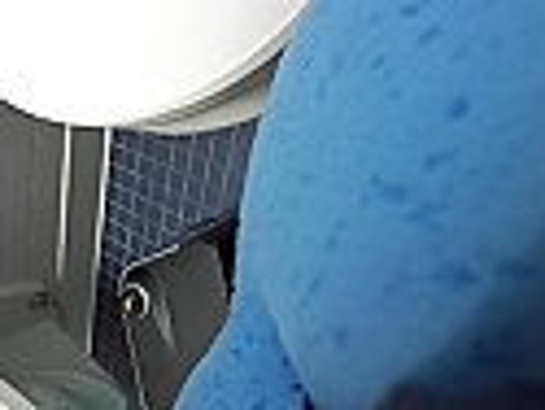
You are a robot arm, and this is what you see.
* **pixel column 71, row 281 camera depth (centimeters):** 106.5
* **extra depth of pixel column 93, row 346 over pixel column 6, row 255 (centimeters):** 30.7
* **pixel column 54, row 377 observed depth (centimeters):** 83.2
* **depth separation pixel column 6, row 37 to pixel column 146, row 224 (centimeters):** 63.9
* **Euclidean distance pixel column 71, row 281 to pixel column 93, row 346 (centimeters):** 27.5
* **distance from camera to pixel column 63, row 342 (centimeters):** 99.5
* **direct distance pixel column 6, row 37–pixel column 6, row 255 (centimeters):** 72.4
